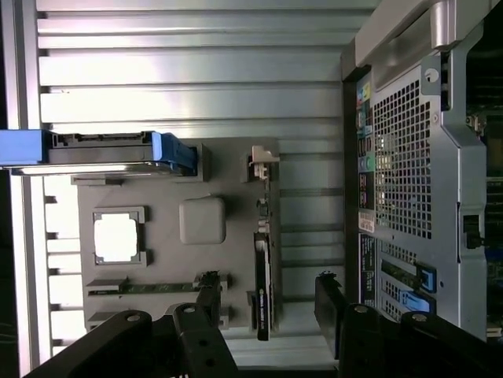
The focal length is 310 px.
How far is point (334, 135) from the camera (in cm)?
34.2
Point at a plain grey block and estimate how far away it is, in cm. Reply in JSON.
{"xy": [201, 214], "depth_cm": 19.7}
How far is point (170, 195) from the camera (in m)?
0.335
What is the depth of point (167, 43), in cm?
33.6
